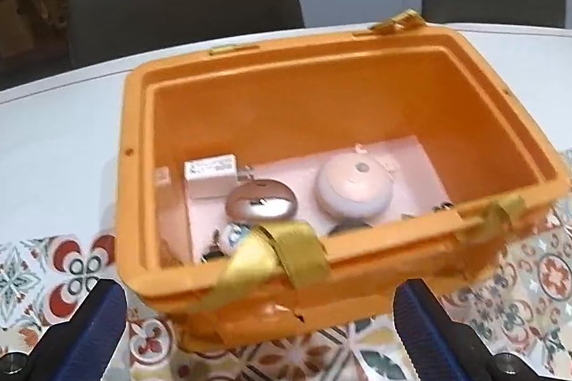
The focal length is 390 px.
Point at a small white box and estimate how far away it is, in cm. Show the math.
Location: (209, 175)
Edges: (185, 181), (238, 174)
Size in pixels = √((238 − 185)² + (181 − 174)²) = 53 px
True size ≈ 4.9 cm
Depth = focal length × true size / size in pixels = 390 × 4.9 / 53 = 36.1 cm
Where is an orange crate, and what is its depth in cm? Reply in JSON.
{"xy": [273, 100], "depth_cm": 33.8}
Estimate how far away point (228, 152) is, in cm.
37.6
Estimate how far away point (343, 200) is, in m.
0.34
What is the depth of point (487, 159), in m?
0.29
